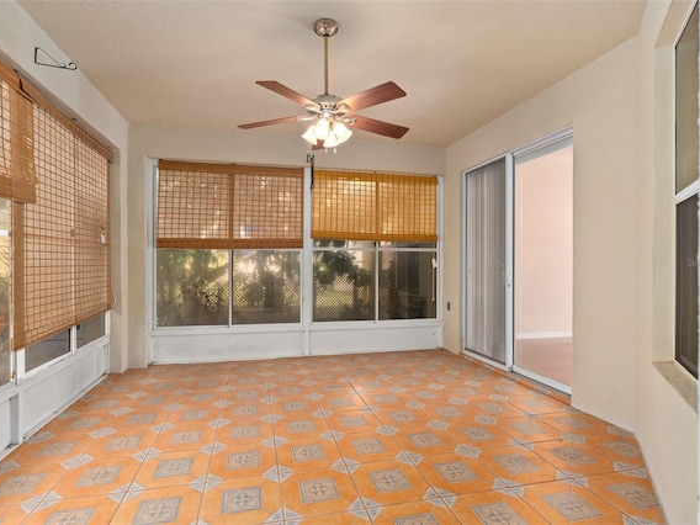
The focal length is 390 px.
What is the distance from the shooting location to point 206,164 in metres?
4.91

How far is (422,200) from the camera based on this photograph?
573cm

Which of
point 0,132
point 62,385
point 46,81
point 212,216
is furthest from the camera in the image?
point 212,216

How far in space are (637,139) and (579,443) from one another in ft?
7.25

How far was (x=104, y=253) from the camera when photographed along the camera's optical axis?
4.12m

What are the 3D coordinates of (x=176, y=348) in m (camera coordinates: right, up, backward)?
(-2.24, -1.10, -4.91)

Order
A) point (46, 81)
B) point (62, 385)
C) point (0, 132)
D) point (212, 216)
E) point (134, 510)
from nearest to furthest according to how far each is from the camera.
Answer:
point (134, 510)
point (0, 132)
point (46, 81)
point (62, 385)
point (212, 216)

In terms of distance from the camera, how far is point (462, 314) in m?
5.38

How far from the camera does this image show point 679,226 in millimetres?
2248

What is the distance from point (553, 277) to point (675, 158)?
172 inches

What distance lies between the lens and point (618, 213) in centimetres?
306

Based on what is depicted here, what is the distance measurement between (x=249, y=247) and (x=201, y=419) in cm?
242

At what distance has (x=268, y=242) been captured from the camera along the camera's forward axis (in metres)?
5.08

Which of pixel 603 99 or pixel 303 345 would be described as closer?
pixel 603 99

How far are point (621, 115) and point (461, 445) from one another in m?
2.74

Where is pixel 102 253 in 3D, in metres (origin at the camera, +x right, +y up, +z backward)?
(-2.68, 0.10, -4.08)

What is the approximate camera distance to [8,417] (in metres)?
2.57

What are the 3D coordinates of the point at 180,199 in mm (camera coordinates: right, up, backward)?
(-2164, 809, -4837)

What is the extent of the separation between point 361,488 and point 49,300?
8.93ft

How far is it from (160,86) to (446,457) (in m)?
3.97

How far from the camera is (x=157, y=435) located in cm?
281

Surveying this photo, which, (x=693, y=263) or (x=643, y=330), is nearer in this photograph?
(x=693, y=263)

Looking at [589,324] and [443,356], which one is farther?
[443,356]
